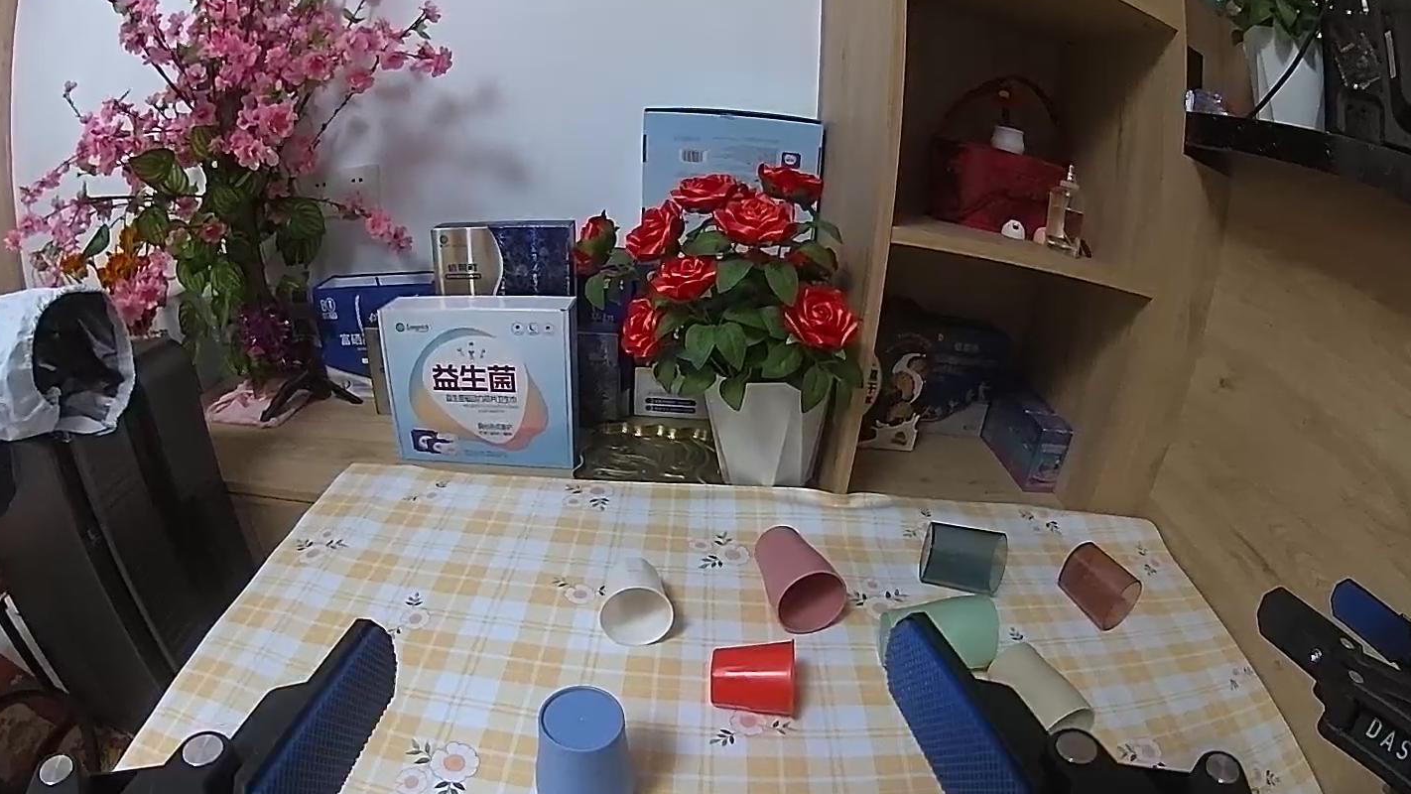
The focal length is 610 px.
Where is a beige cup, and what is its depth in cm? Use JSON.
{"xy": [638, 611], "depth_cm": 53.9}
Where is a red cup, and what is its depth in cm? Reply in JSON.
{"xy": [753, 679], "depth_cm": 44.3}
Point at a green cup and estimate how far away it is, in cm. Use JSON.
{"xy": [968, 620], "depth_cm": 47.0}
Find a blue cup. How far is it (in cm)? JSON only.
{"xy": [582, 750], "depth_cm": 32.5}
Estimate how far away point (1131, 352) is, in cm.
62.4
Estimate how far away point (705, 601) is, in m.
0.591
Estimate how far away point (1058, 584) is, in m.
0.593
